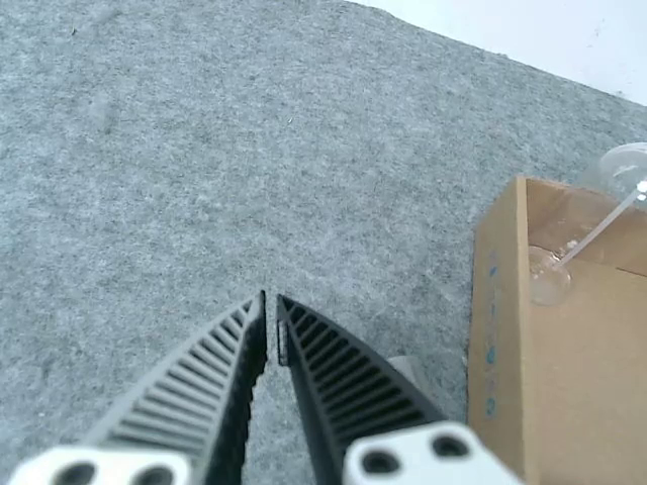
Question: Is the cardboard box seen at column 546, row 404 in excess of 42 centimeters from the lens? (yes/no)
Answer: No

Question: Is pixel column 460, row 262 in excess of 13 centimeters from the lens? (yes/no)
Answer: Yes

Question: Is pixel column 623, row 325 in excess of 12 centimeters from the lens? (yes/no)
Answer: Yes

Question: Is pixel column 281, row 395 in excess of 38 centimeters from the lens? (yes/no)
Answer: No

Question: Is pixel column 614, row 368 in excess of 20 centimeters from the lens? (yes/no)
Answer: Yes

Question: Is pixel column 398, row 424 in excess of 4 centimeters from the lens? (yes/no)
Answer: Yes

